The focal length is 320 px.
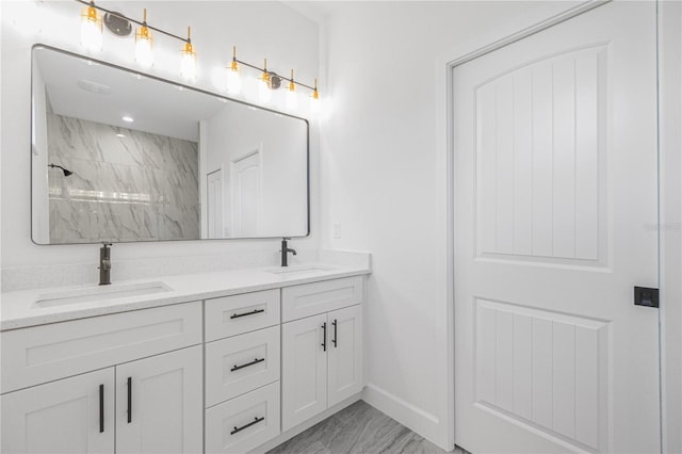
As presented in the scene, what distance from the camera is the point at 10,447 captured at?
1.00 m

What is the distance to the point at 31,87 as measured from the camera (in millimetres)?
1438

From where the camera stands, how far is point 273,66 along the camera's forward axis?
223 cm

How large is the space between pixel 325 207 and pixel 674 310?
188 cm

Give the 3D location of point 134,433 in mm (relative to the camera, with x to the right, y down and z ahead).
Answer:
(-780, 780, 1212)

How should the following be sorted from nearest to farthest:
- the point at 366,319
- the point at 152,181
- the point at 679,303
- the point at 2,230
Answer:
the point at 679,303, the point at 2,230, the point at 152,181, the point at 366,319

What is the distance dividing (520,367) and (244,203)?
1.77m

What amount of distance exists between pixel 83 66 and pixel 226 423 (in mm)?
1819

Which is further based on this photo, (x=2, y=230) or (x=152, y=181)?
(x=152, y=181)

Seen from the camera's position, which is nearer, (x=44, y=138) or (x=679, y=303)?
(x=679, y=303)

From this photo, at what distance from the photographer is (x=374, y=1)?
2.04 metres

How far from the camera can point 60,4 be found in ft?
4.90

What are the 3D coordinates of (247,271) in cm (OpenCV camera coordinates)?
(-58, 28, 200)

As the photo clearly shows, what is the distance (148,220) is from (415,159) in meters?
1.51

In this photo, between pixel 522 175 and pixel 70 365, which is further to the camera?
pixel 522 175

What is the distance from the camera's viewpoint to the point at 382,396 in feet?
6.59

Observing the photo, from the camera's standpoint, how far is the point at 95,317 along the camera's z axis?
1.13 meters

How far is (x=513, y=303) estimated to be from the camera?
4.86 feet

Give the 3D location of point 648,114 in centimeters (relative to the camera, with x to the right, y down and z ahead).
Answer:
(109, -40, 113)

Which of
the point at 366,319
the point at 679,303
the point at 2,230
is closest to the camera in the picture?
the point at 679,303

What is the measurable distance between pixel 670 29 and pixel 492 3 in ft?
2.29

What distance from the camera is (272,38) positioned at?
2223mm

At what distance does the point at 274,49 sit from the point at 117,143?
1208 millimetres
